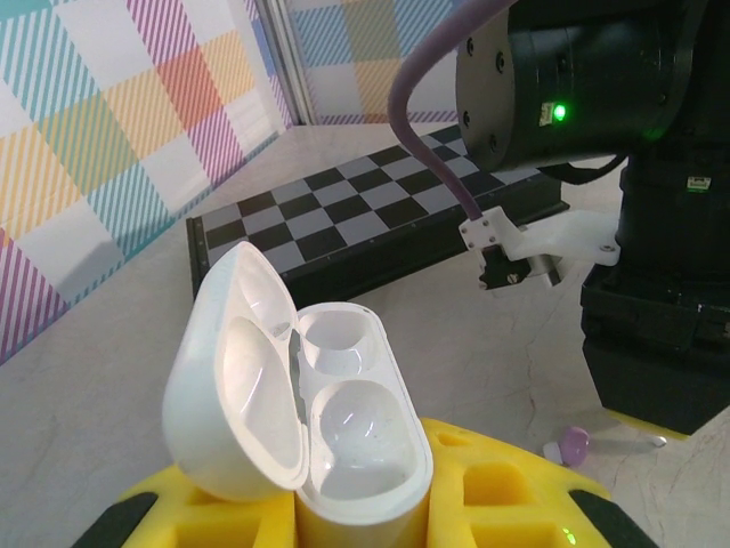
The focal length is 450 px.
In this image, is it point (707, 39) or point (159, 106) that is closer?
point (707, 39)

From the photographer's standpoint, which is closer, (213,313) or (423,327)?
(213,313)

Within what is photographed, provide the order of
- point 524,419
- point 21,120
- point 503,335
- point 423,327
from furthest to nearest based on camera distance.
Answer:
1. point 21,120
2. point 423,327
3. point 503,335
4. point 524,419

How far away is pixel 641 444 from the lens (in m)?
0.250

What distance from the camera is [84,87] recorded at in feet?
1.647

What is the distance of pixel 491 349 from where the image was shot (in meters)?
0.323

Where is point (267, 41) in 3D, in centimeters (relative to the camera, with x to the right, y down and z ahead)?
(-15.4, -39.6, 75.4)

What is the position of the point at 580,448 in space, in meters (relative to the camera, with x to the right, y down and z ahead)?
(0.121, 0.094, 0.243)

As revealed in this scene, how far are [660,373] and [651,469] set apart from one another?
0.262 ft

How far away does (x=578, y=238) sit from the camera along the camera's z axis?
0.219 metres

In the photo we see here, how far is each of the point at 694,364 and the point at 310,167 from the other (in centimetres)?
52.9

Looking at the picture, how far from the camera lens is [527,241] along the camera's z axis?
235 mm

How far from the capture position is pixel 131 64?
0.548m

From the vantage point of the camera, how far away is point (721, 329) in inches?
6.82

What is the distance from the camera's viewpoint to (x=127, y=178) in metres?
0.560

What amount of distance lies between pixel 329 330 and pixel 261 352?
0.028m

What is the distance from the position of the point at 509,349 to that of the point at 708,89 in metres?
0.205

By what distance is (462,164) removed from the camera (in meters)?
0.460

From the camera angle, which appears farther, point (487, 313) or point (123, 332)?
point (123, 332)

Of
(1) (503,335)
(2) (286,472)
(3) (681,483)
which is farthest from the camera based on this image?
(1) (503,335)

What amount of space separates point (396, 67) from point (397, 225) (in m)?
0.439

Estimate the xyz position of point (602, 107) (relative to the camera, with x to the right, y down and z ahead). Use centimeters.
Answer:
(7.8, -5.3, 14.2)

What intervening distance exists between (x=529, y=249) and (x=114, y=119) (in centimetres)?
52.1
